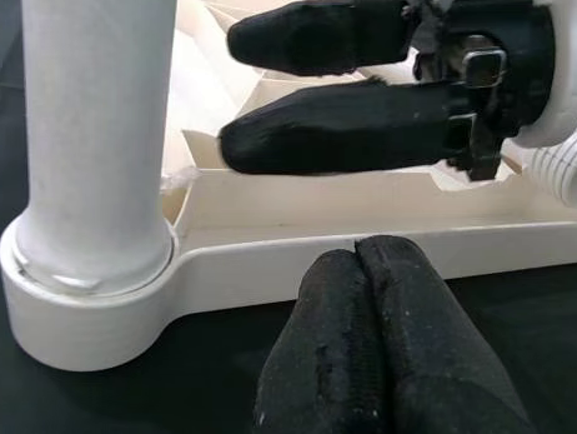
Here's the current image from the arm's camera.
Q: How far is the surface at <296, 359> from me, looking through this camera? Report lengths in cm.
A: I'd say 6.7 cm.
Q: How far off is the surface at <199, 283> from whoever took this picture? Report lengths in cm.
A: Approximately 21.2 cm.
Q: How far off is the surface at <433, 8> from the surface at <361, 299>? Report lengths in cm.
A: My estimate is 12.9 cm.
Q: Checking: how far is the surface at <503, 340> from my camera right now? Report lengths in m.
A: I'd say 0.256 m.
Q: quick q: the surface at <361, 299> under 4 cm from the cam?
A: no
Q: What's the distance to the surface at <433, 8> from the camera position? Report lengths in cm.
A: About 16.7 cm from the camera.
